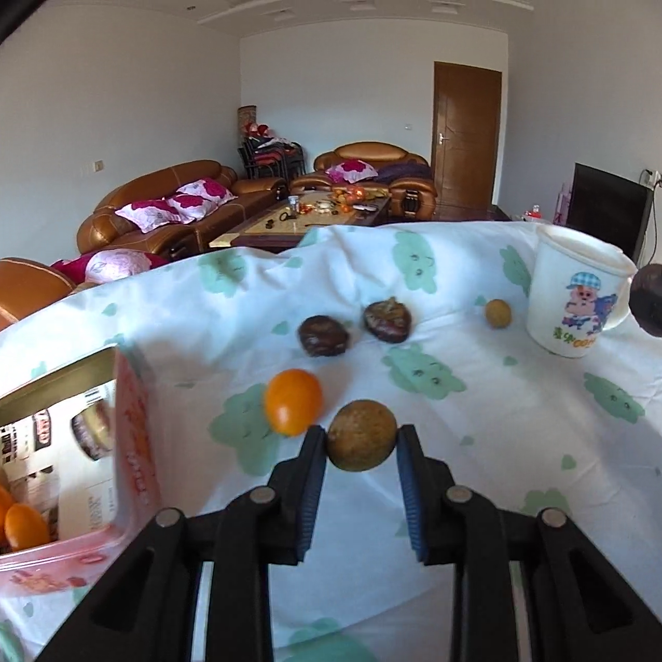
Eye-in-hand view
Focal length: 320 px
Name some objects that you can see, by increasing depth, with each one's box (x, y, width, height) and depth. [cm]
- small orange citrus fruit: [264, 369, 59, 67], 18.3 cm
- white cartoon mug: [527, 225, 110, 133], 20.2 cm
- pink and white pillow: [85, 249, 67, 35], 91.6 cm
- wooden coffee table: [209, 191, 181, 62], 154.2 cm
- brown leather sofa: [77, 160, 210, 100], 158.4 cm
- pink and white pillow: [115, 199, 68, 34], 171.3 cm
- pink and white pillow: [167, 193, 51, 31], 206.9 cm
- pink and white pillow: [177, 178, 59, 28], 240.4 cm
- brown leather sofa: [290, 141, 147, 79], 294.0 cm
- brown wooden door: [432, 62, 70, 147], 299.8 cm
- pink and white pillow: [325, 159, 53, 25], 302.8 cm

